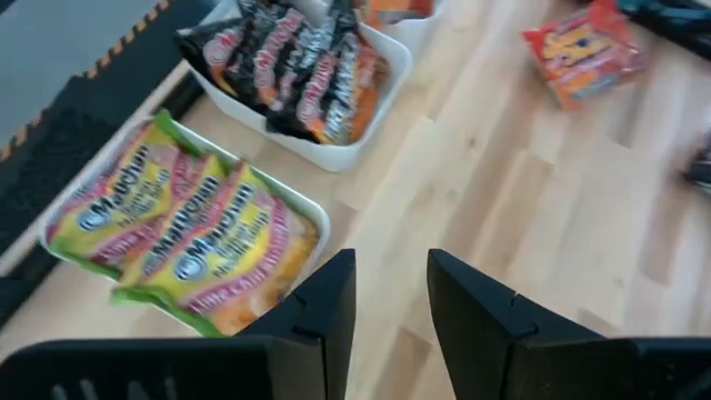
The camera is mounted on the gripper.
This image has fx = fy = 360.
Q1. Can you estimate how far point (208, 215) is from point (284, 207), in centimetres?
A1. 6.1

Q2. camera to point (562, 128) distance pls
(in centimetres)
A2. 46.6

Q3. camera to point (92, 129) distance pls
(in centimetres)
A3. 37.8

